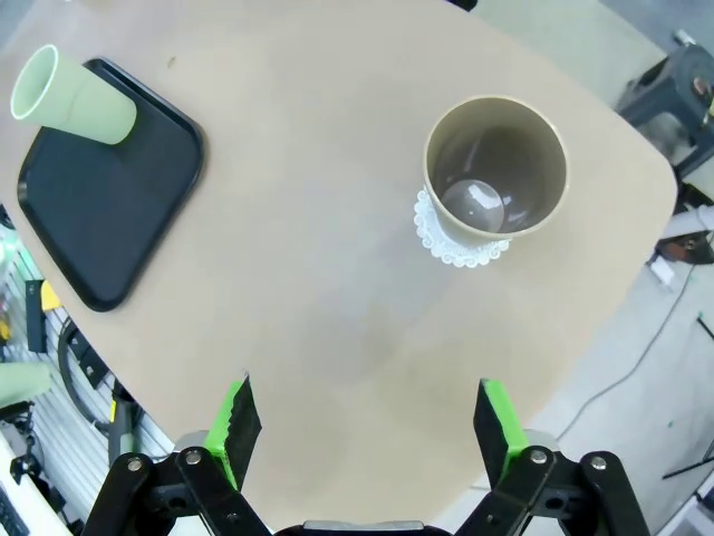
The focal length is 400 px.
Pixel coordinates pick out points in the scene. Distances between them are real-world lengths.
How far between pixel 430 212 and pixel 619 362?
114.5 cm

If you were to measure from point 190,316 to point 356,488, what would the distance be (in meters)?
0.26

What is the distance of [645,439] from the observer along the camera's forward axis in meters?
1.10

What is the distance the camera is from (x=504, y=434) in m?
0.10

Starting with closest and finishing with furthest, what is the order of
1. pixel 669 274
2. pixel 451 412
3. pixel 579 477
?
pixel 579 477 < pixel 451 412 < pixel 669 274

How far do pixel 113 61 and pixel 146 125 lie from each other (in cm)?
16.2

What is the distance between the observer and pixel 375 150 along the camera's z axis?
0.39 metres

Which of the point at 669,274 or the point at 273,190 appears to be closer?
the point at 273,190

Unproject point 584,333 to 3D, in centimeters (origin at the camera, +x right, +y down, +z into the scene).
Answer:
(21.6, 4.9, 35.0)

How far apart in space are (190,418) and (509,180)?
1.353 feet

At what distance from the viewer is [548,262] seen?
35.6 cm

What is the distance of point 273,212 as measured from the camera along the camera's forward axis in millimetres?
402

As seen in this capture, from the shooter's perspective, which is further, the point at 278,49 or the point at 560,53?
the point at 560,53

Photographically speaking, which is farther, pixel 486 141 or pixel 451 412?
pixel 451 412

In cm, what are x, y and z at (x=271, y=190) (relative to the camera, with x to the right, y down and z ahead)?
(-9.1, -9.4, 40.3)

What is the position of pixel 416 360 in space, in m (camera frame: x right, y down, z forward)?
(0.053, 0.074, 0.377)

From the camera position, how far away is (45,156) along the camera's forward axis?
18.30 inches

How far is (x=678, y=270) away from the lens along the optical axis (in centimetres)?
109.1

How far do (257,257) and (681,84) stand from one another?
1.09m

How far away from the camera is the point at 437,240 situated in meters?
0.37

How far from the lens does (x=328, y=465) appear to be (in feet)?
1.28

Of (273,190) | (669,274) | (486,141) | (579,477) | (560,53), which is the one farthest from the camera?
(560,53)

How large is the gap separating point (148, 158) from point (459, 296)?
386 mm
